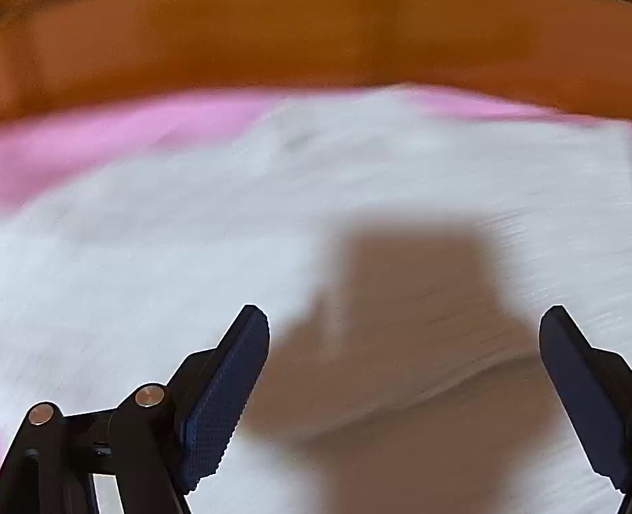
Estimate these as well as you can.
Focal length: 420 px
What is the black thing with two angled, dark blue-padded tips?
A gripper
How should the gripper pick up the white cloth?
Pinch a fold gently and lift.
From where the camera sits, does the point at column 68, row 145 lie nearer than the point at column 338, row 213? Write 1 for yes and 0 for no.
0
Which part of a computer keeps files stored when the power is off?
The storage drive
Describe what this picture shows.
A black two-fingered gripper is open above a white cloth with a shadow on it, with some pink material and a brown-orange surface behind it.
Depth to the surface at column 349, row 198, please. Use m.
0.235 m.
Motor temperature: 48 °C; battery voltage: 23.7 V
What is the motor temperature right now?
The motor temperature is 48 °C.
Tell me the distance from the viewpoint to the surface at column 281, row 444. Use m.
0.159 m, roughly.
